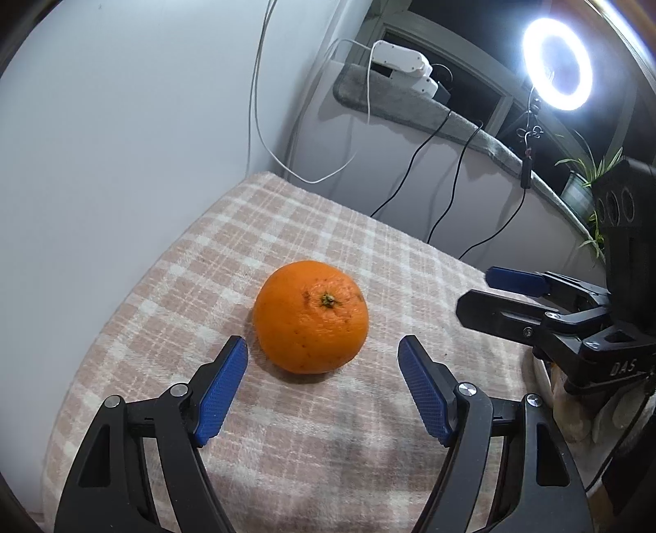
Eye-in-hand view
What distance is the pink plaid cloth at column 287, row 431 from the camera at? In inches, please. Roughly 4.8 inches from the viewpoint.
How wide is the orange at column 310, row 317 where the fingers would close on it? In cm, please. I'd put it at 6.8 centimetres.
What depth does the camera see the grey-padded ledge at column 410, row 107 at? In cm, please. Approximately 35.5 centimetres.
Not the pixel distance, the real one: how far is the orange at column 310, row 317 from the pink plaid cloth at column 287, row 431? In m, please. 0.069 metres or so.
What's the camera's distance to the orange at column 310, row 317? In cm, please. Looks like 12.9 centimetres.
